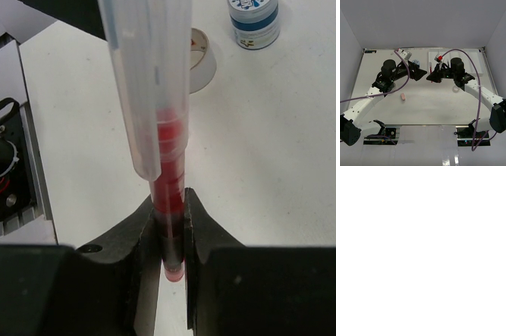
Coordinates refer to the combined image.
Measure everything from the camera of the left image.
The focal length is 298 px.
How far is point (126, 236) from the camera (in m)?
0.085
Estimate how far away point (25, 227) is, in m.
0.446
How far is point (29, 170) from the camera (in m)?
0.477
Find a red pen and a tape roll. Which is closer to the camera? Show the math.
Red pen: pixel (165, 127), depth ≈ 6.2 cm
Tape roll: pixel (202, 60), depth ≈ 39.5 cm
Depths: 6.2 < 39.5
Closer to the camera: red pen
